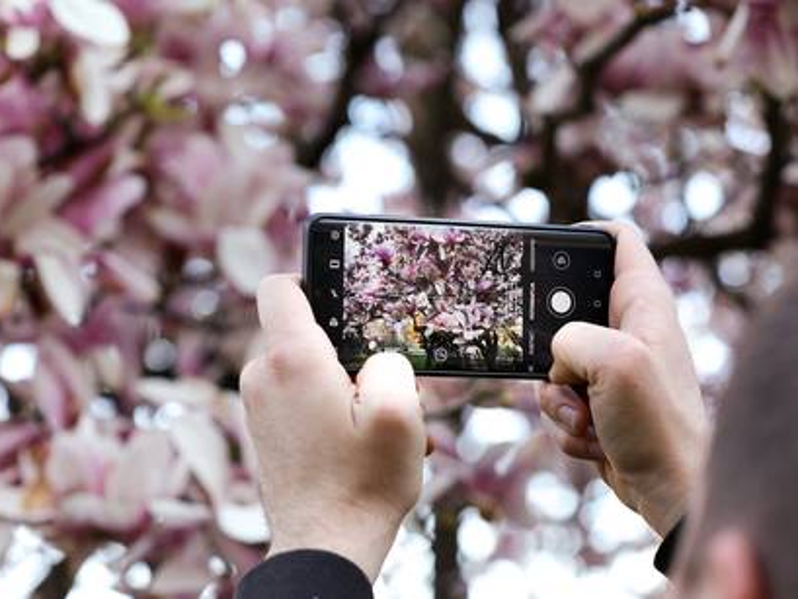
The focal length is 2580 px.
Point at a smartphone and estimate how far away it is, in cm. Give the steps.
Position in the image: (455, 289)
Edges: (307, 285), (607, 293)
Span in pixels = √((607 - 307)² + (293 - 285)²) = 300 px
Physical span ≈ 15.0 cm
Distance from the camera = focal length · physical span / span in pixels = 2580 · 15.0 / 300 = 129.0 cm
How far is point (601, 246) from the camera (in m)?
1.286
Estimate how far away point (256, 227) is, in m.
1.813
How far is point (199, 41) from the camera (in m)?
1.914
